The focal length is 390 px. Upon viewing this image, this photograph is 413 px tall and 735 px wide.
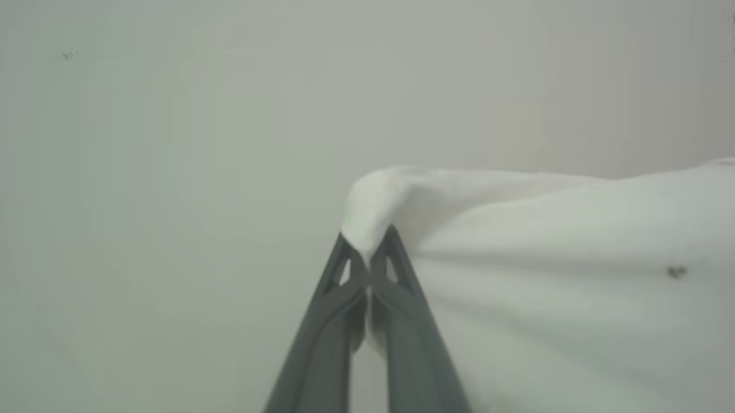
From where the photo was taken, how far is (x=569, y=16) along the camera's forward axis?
27.6 cm

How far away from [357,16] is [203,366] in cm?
42.1

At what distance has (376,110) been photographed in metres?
0.365

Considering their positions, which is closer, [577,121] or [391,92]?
[577,121]

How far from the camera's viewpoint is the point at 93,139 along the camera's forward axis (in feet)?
1.285

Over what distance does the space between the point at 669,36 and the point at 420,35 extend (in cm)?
19.1

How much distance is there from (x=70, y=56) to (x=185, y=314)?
0.296m

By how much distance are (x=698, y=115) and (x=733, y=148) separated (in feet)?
0.130

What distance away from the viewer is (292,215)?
42.2cm

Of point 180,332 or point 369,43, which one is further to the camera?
point 180,332

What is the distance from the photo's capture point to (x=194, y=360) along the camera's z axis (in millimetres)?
456

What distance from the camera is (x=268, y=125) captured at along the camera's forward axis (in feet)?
1.283

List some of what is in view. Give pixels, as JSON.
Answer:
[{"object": "pale wall", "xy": [120, 93]}]

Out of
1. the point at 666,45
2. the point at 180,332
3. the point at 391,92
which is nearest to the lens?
the point at 666,45

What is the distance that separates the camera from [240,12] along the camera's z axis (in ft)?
1.219

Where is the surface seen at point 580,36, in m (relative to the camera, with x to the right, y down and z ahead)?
(0.159, -0.128, 0.278)

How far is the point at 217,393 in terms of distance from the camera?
0.469 meters

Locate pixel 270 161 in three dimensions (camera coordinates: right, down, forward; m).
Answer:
(-0.100, -0.047, 0.400)
